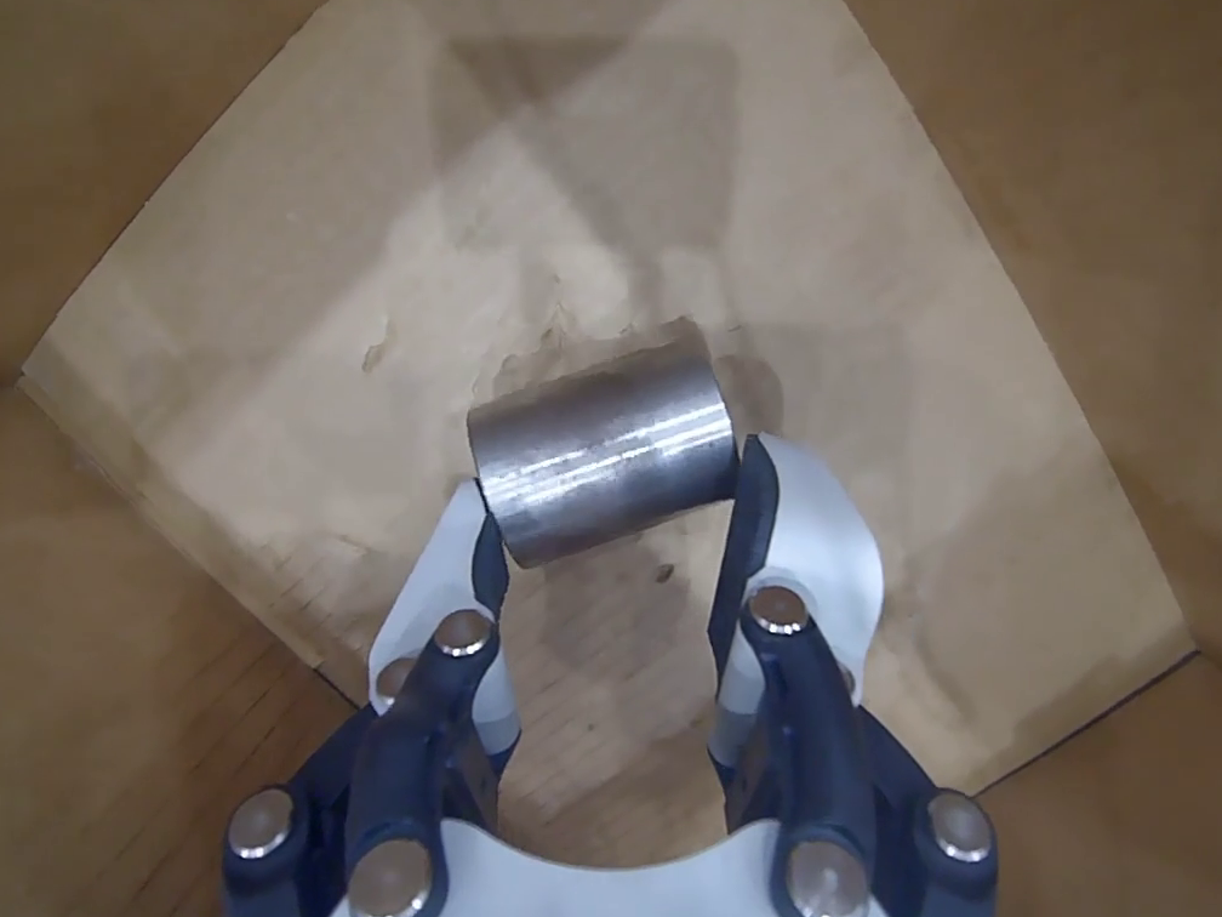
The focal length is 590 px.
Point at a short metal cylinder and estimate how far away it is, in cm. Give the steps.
Location: (600, 466)
Opposite edges: (482, 491), (724, 402)
Size in the image = sqrt((724 - 482)^2 + (491 - 402)^2) = 258 px
Physical size ≈ 4.9 cm
Distance = focal length * physical size / size in the image = 590 * 4.9 / 258 = 11.2 cm
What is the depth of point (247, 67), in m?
0.125
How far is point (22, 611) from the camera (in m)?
0.116
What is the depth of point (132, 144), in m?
0.120
